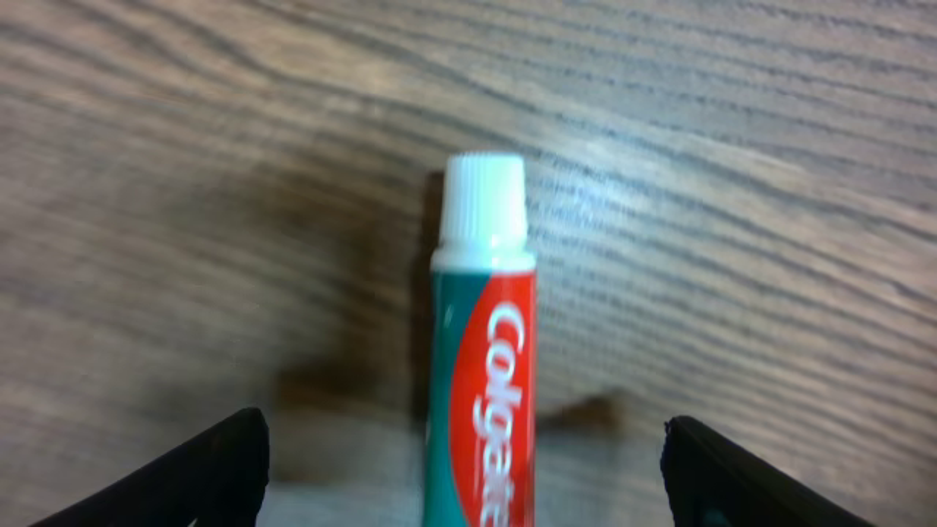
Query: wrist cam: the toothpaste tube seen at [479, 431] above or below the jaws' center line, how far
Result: Up 0.3 cm
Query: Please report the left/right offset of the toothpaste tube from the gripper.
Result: Right 0.3 cm
